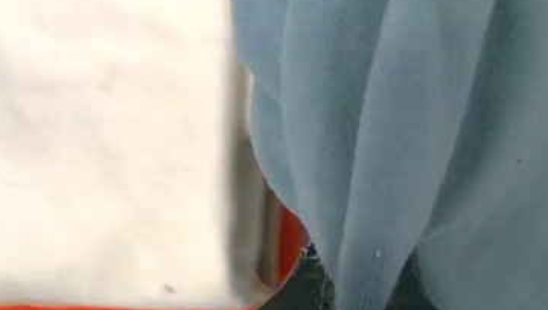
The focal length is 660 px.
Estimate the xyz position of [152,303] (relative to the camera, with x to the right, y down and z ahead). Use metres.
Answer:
(-0.037, 0.047, 0.214)

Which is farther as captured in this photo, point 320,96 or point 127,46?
point 127,46

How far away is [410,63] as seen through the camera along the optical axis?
0.101 metres

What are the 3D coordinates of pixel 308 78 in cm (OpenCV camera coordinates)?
(0.6, -1.3, 11.2)

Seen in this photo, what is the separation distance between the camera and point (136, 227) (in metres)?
0.213

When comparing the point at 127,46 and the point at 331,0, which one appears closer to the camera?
the point at 331,0

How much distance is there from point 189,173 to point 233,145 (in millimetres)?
16

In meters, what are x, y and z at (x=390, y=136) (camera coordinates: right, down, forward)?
(0.018, -0.003, 0.101)

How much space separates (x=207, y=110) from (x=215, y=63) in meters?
0.016

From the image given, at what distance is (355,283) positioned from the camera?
3.93 inches

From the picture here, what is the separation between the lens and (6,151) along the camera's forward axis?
0.768ft

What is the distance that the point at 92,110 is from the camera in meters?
0.227

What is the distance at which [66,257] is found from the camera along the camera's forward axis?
0.220 m

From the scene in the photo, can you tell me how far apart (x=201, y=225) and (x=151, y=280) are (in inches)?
0.95

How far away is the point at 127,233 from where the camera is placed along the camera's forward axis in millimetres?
213

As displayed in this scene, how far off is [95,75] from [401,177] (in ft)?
0.506

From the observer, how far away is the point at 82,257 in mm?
218

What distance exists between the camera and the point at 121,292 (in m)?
0.216

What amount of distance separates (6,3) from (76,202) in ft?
0.268

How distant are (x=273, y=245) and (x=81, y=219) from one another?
0.063m
